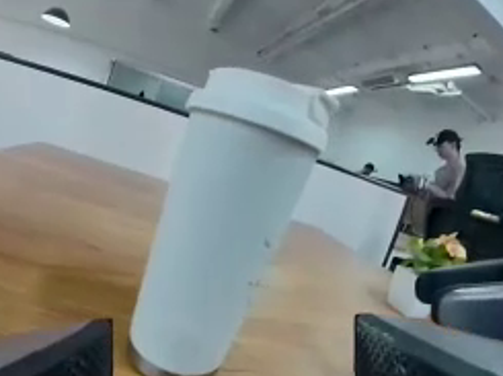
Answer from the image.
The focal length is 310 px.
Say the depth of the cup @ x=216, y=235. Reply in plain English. That's 170 millimeters.
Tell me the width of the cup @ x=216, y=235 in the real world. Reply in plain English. Maybe 75 millimeters.
